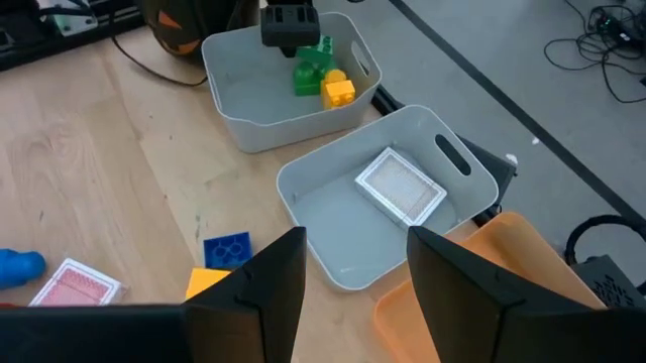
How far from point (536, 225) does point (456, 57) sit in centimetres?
95.9

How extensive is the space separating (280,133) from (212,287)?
0.337 m

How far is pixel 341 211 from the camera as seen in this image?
0.385 m

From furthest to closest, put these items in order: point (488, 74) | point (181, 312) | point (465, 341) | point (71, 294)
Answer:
1. point (488, 74)
2. point (71, 294)
3. point (465, 341)
4. point (181, 312)

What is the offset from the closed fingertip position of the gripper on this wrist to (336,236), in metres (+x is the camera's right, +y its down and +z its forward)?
(0.003, 0.042, 0.262)

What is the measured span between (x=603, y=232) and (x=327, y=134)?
56.51 inches

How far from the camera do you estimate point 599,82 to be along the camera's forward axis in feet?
5.639

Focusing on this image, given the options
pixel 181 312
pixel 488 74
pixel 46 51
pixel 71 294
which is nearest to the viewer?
pixel 181 312

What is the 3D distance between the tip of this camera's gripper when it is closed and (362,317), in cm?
25.9

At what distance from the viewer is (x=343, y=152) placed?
1.192ft

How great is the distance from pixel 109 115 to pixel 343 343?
410 mm

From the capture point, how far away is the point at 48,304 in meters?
0.308

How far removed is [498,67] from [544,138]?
474 mm

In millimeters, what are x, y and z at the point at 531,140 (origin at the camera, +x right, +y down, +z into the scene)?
(966, -201, 1511)

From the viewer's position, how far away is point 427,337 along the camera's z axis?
12.96 inches

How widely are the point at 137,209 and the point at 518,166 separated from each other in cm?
151.6

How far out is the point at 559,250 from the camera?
1.265 meters

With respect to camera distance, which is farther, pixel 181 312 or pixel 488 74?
pixel 488 74

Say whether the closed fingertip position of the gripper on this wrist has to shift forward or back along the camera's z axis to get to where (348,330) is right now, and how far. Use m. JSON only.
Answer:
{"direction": "forward", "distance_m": 0.221}

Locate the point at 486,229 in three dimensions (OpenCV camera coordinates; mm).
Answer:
(165, 47, 332)

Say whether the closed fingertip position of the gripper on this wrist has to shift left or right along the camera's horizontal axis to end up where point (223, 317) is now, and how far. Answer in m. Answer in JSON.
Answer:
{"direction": "left", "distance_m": 0.024}

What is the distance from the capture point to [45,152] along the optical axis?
0.400 m

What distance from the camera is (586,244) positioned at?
126.7 cm

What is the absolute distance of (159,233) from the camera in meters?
0.364

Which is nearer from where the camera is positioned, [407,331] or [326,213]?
[407,331]

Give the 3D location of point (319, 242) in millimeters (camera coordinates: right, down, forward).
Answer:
(-6, 66, 367)

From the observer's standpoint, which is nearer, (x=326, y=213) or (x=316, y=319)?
(x=316, y=319)
